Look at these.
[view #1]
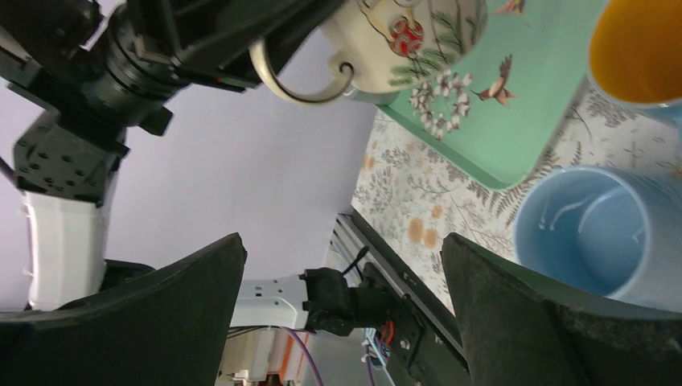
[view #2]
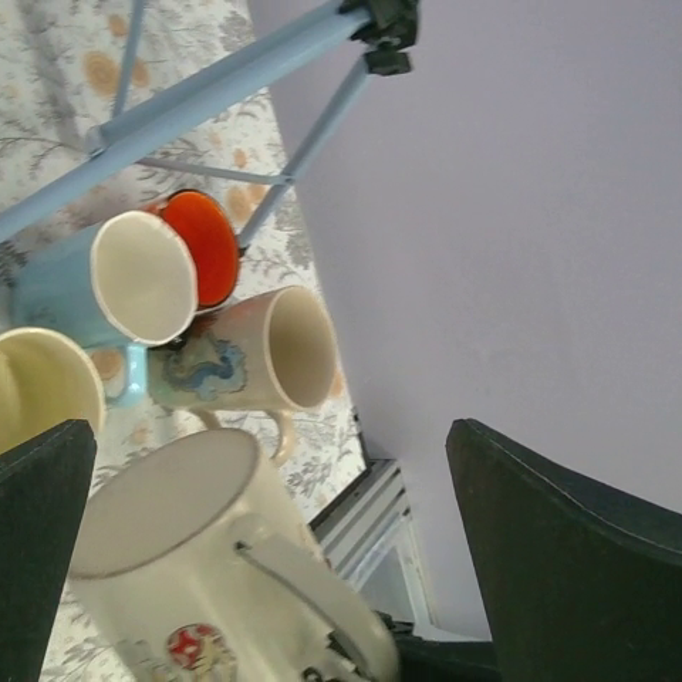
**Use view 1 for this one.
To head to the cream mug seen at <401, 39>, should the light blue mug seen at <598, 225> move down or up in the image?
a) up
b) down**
a

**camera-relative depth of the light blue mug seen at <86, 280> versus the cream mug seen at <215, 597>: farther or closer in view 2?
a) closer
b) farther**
b

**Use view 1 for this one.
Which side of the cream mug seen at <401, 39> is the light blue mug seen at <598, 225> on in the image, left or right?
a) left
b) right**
b

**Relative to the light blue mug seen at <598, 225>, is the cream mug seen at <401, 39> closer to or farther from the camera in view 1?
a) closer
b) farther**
a

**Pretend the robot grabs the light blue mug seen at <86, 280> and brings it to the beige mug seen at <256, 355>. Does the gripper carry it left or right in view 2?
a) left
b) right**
b

